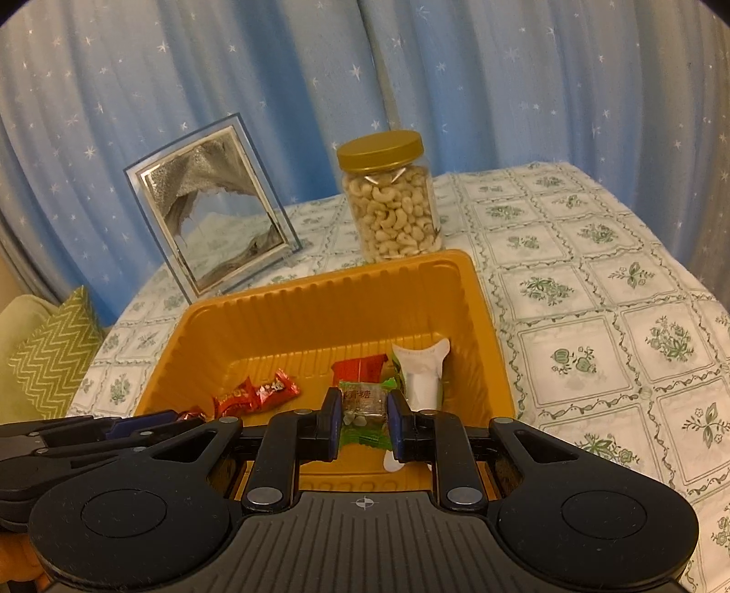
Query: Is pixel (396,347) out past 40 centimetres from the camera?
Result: no
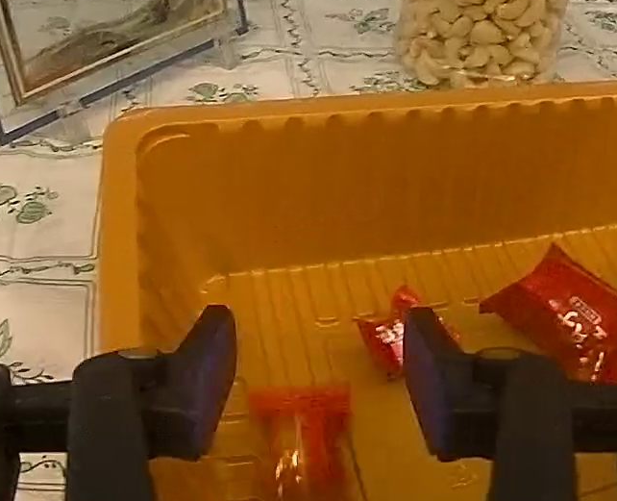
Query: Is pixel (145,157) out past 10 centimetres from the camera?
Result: yes
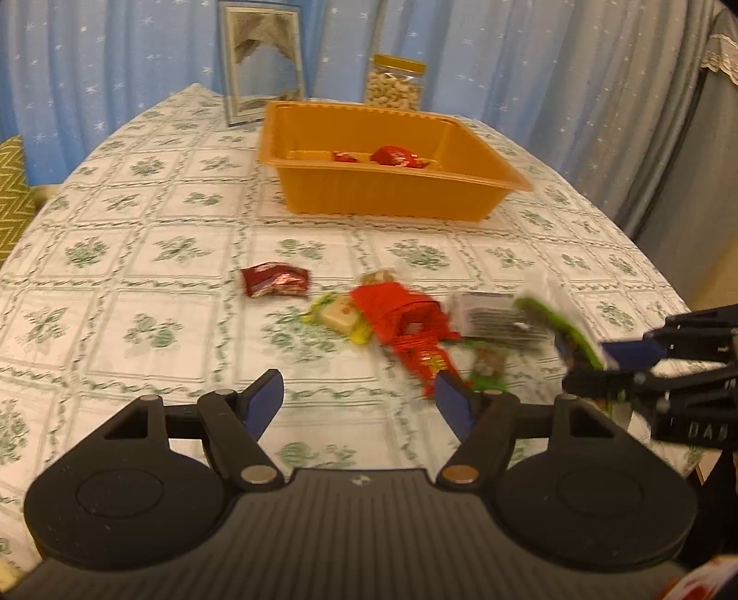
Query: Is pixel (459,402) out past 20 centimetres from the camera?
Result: no
